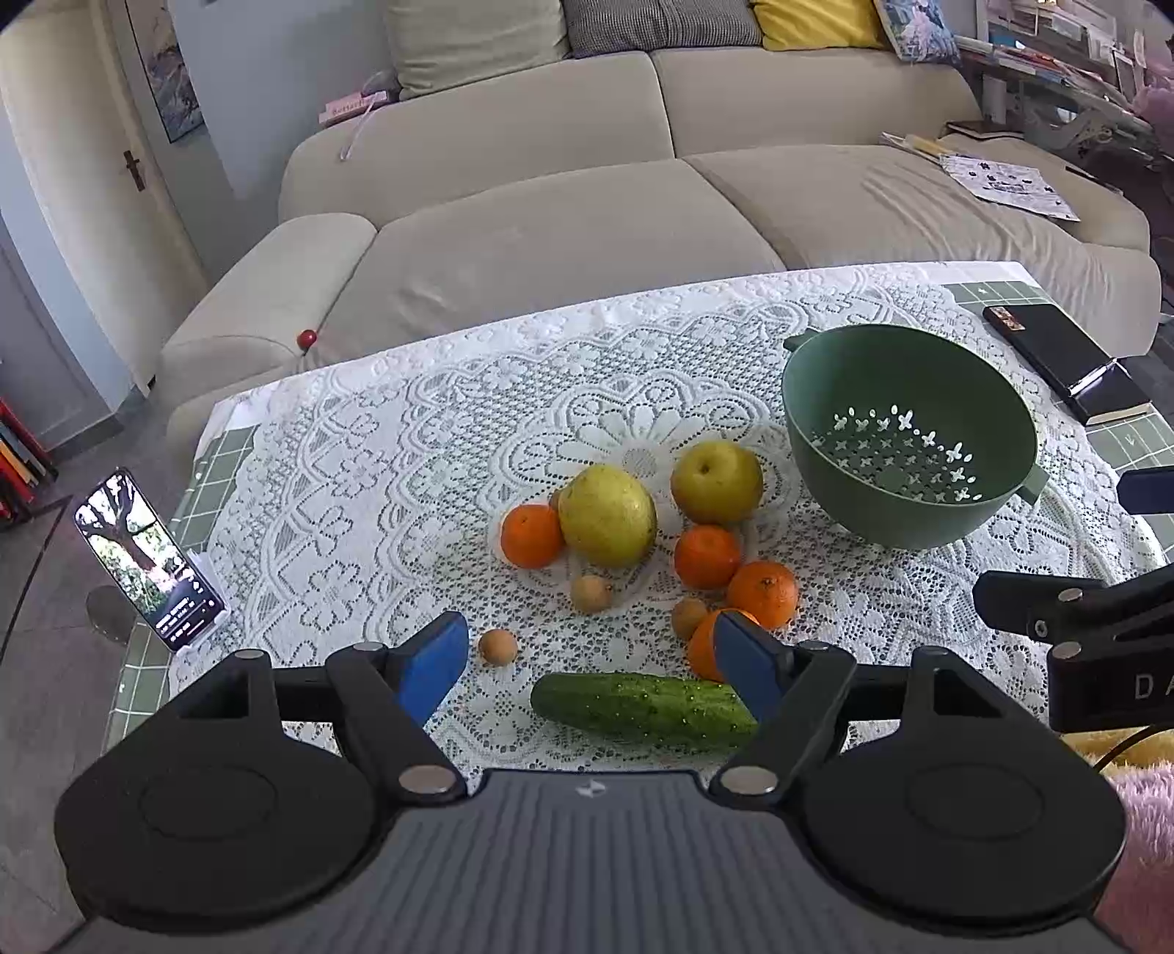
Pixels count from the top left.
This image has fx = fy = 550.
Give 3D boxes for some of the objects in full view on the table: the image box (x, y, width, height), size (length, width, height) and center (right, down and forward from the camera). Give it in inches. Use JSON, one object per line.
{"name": "small brown longan", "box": [478, 628, 41, 38], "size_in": [0.9, 0.8, 0.7], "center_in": [-2.2, 4.4, 13.3]}
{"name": "small brown longan", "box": [569, 575, 44, 40], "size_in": [1.1, 0.8, 0.9], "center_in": [0.2, 3.1, 13.9]}

